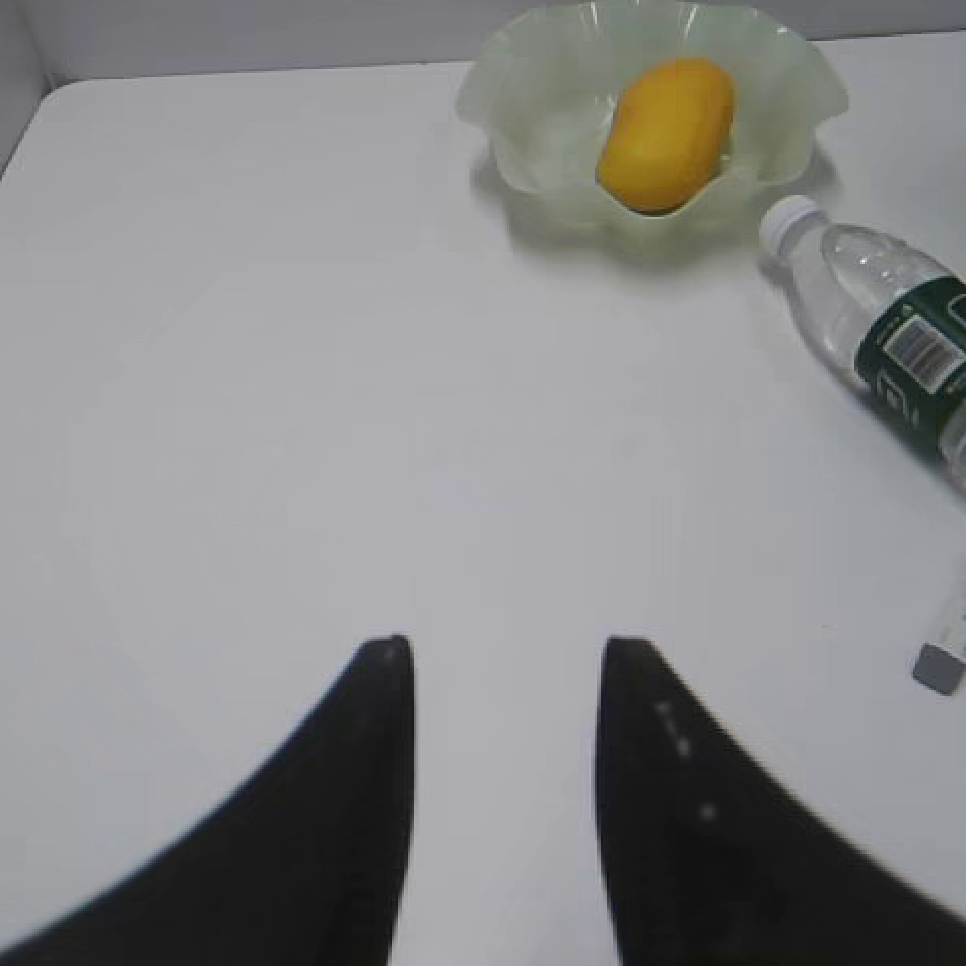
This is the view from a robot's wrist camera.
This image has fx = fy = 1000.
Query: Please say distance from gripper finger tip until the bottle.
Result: 34.9 centimetres
